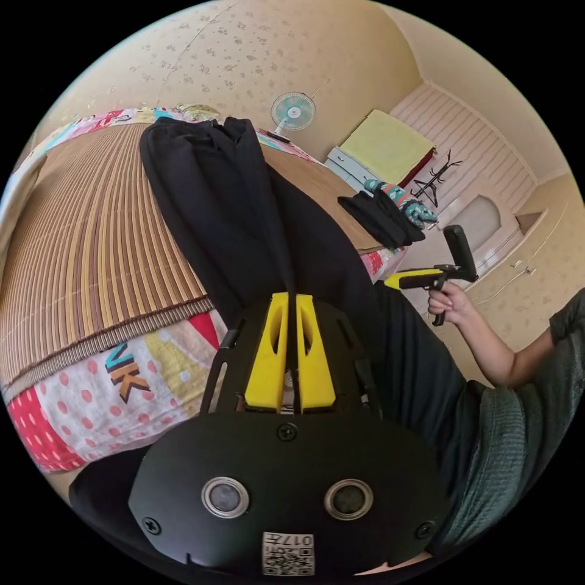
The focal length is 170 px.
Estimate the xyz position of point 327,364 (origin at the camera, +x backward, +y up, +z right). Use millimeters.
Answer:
(-75, -30, 15)

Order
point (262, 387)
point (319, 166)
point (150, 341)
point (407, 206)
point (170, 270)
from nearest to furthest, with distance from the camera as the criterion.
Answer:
point (262, 387), point (150, 341), point (170, 270), point (407, 206), point (319, 166)

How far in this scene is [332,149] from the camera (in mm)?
1814

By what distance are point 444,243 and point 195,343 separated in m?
2.697

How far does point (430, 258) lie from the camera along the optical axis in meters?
1.872

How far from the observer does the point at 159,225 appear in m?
0.147

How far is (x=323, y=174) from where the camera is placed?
89.6 cm

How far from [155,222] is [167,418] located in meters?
0.199

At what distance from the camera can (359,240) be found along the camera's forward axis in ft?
1.530

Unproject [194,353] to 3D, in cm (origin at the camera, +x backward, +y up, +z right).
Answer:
(-11.8, -4.2, -7.9)

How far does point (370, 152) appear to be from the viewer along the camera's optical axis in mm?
1617

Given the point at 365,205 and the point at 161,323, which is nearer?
the point at 161,323

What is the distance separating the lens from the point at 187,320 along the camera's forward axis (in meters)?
0.122

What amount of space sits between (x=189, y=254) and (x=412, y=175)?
2623 mm

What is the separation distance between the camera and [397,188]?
27.95 inches

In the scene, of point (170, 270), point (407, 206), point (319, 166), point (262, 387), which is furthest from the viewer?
point (319, 166)

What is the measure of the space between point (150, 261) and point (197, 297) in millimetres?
60

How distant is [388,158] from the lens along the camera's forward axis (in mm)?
1527

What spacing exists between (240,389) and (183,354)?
0.079m

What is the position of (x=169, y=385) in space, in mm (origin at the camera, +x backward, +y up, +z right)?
(-98, -64, -94)

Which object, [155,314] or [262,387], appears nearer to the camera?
[262,387]

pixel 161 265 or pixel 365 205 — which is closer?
pixel 161 265

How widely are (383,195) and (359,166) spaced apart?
5.138 feet
